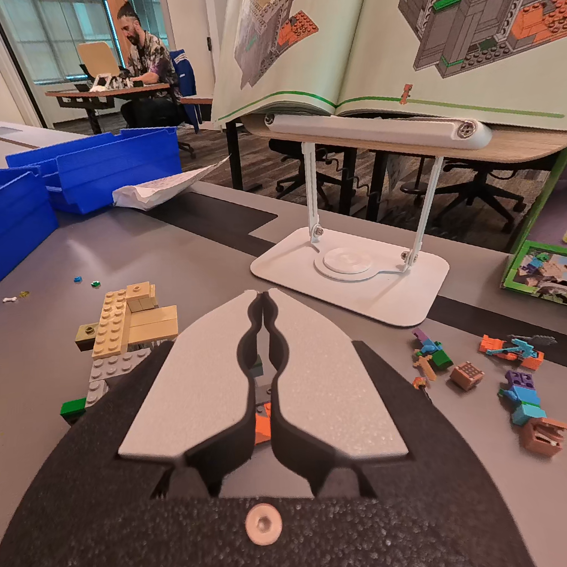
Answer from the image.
Question: Depth reading at the spot at pixel (x=286, y=494)?
Answer: 186 millimetres

Question: For the log: distance between the spot at pixel (x=376, y=481) and the spot at pixel (x=48, y=444)?
Answer: 270 millimetres

Question: Pick the farther one: the spot at pixel (x=417, y=261) or the spot at pixel (x=376, y=481).
Answer: the spot at pixel (x=417, y=261)

